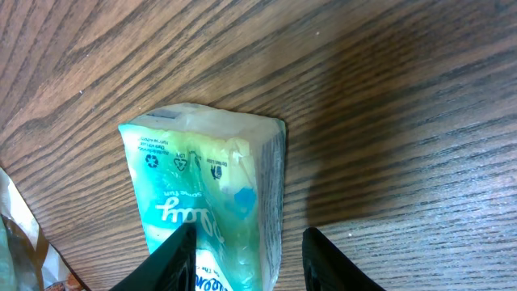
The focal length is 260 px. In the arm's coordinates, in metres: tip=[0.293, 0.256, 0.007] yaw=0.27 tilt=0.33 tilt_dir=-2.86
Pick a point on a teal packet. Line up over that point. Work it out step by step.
Teal packet: at (206, 190)
Where the gripper would land: (255, 240)
Gap right in the image ≈ -0.014 m
Gap up in the image ≈ 0.024 m
Image right, in the arm's axes = (cos(yaw), sin(yaw)) = (cos(0.27), sin(0.27)) = (0.964, 0.267)
Image up, in the arm's axes = (-sin(yaw), cos(yaw)) = (-0.267, 0.964)
Move = gap right × image right + gap up × image up = -0.014 × (0.964, 0.267) + 0.024 × (-0.267, 0.964) = (-0.020, 0.019) m
New position = tip + move = (0.293, 0.256) + (-0.020, 0.019) = (0.273, 0.275) m
Distance to move = √((-0.020)² + 0.019²) = 0.028 m
Lined up before moving (within 0.02 m)? 0.028 ≥ 0.02, so no
